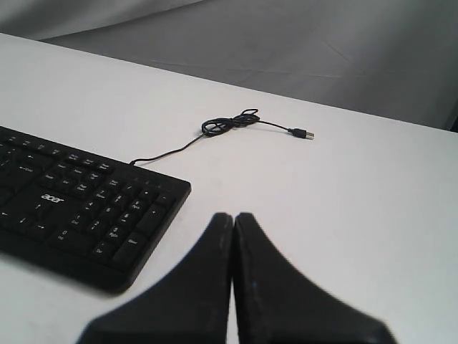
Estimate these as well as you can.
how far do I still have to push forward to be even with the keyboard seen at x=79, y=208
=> 19.2 cm
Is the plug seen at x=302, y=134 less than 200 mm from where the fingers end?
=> no
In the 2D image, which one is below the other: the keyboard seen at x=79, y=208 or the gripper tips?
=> the gripper tips
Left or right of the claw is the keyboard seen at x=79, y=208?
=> left
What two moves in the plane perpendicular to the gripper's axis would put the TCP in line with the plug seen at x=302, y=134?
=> right: 11.4 cm; down: 7.8 cm
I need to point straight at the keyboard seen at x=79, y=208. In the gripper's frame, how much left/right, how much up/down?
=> left: 13.8 cm; down: 8.5 cm
